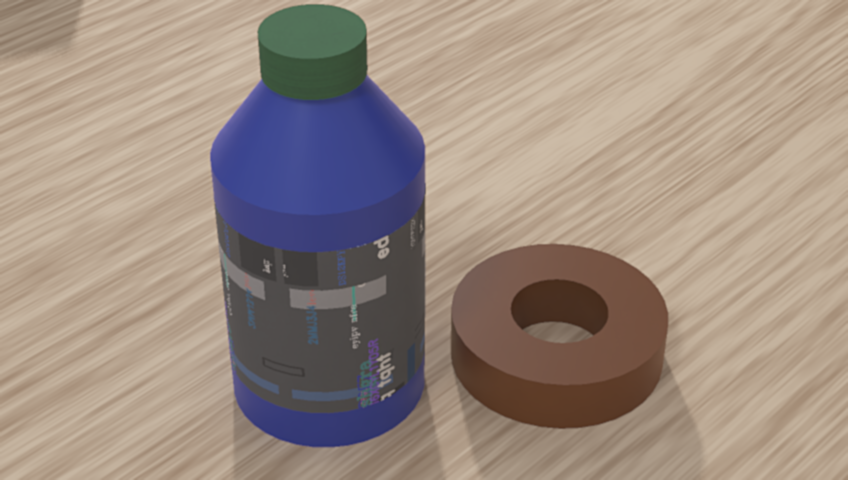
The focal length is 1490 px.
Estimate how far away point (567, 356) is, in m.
0.469
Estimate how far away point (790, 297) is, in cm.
52.2
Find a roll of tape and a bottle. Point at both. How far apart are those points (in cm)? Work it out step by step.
Roll of tape: at (555, 370), depth ≈ 46.4 cm
Bottle: at (321, 238), depth ≈ 41.3 cm
Offset across the image ≈ 8.1 cm
Depth offset = 46.4 - 41.3 = 5.1 cm
Distance = sqrt(offset across the image^2 + depth offset^2) = sqrt(8.1^2 + 5.1^2) = 9.6 cm
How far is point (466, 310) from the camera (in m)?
0.487
